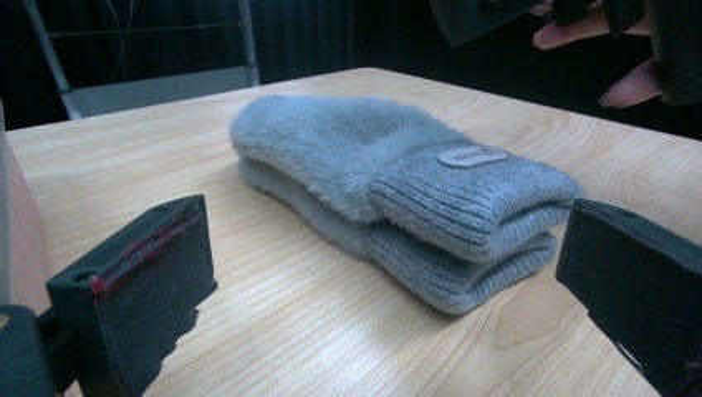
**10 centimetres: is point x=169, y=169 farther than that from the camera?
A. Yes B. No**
A.

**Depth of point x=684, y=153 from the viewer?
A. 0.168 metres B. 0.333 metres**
B.

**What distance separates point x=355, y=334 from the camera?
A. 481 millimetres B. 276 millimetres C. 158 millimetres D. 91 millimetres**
C.

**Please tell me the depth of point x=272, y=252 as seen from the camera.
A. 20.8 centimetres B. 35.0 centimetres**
A.

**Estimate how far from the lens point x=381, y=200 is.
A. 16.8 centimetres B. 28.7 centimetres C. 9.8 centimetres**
A.

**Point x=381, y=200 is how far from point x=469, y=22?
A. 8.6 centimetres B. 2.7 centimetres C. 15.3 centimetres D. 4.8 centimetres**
A.

